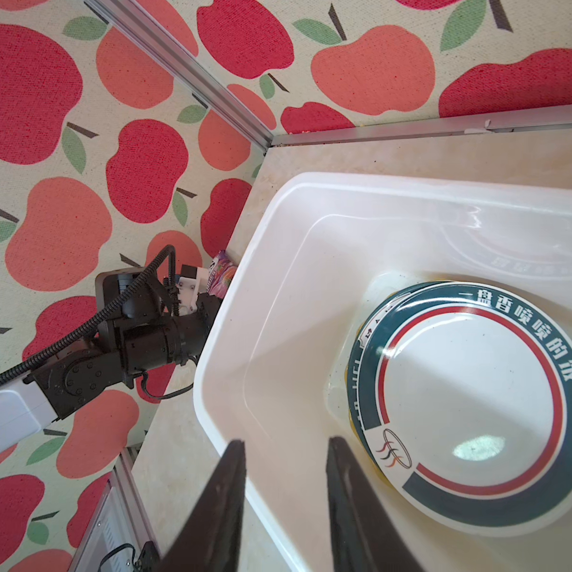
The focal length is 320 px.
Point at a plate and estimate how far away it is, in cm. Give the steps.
Location: (475, 412)
Edges: (391, 483), (560, 328)
Apparent size = sqrt((560 - 391)^2 + (483 - 328)^2) = 229 px
Actual size ≈ 18.0 cm
Distance from the camera = focal length * actual size / apparent size = 320 * 18.0 / 229 = 25.2 cm
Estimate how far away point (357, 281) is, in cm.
39.5
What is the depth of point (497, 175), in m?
0.36
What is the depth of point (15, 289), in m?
0.52
